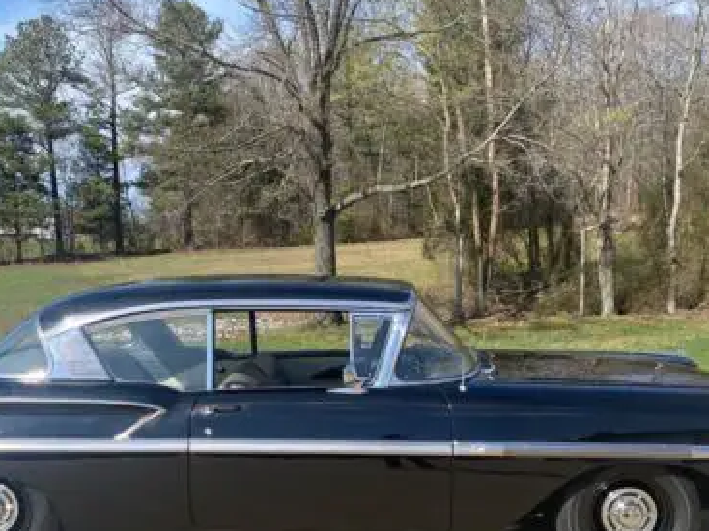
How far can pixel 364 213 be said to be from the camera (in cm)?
3686

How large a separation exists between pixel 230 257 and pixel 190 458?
43780mm

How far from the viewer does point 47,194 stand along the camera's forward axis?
65964 millimetres

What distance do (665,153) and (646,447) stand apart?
65.7 feet

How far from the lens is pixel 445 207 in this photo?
79.5 feet

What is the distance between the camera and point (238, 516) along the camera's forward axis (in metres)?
4.15

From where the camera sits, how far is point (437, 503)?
4.10 metres

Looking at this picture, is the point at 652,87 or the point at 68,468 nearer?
the point at 68,468

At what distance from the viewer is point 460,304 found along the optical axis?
884 inches

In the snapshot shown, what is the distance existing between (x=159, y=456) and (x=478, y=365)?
159 cm

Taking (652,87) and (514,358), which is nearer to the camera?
(514,358)

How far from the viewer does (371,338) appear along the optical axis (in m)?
4.39

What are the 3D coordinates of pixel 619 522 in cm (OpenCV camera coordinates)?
(120, 116, 427)

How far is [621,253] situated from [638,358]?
19.7 m

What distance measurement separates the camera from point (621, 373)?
4.71 metres

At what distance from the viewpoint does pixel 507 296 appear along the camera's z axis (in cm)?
2517

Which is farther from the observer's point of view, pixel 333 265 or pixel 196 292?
pixel 333 265

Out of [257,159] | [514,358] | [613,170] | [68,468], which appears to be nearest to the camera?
[68,468]

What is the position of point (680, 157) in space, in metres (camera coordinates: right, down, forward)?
(7.36, -2.42, 21.96)

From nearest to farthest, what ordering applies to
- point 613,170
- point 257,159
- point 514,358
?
point 514,358
point 257,159
point 613,170

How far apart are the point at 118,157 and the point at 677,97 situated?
48802 millimetres

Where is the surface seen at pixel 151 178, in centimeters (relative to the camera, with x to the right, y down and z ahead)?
(-1243, -529, 5863)

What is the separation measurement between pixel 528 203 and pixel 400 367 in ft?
69.4
